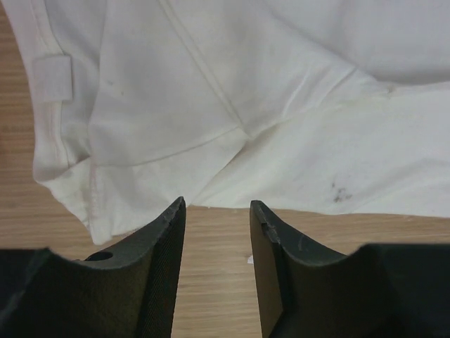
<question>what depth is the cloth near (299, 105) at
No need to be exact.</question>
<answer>0.22 meters</answer>
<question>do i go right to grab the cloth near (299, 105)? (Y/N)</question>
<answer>Y</answer>
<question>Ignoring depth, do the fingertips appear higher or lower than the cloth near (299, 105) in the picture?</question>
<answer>lower</answer>
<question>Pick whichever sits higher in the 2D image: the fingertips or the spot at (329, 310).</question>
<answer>the fingertips</answer>
